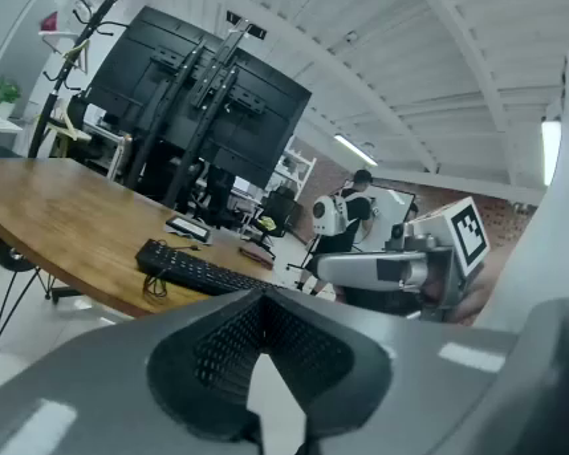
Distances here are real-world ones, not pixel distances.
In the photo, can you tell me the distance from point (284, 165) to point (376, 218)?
2.124m

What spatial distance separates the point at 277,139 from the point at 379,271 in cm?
104.6

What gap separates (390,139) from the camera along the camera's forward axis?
334.0 cm

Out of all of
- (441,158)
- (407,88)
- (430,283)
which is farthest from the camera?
(441,158)

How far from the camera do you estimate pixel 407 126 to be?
275.4cm

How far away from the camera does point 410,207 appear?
2.171 metres

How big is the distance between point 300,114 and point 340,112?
274.9cm

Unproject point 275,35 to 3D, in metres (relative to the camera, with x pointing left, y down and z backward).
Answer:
(0.069, -2.428, -1.851)

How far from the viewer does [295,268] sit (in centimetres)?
330.7

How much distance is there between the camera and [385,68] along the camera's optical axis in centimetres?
180.4

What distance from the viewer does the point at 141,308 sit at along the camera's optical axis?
272mm

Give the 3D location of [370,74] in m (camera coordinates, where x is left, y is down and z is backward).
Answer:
(-1.155, -1.905, -2.028)

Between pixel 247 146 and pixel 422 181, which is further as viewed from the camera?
pixel 422 181

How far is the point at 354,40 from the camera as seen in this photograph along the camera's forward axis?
61.75 inches

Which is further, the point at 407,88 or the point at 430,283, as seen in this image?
the point at 407,88

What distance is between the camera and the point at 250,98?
868 mm

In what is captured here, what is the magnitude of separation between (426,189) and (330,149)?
87.22 inches

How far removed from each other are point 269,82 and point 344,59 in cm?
182.8

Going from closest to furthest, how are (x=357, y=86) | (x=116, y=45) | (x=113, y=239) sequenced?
(x=113, y=239), (x=116, y=45), (x=357, y=86)

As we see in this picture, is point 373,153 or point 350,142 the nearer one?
point 350,142

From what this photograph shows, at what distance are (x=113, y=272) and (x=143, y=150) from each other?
2.286 ft

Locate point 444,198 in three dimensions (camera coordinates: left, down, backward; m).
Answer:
(-2.913, -0.438, -3.113)

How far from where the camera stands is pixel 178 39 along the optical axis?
0.701 meters
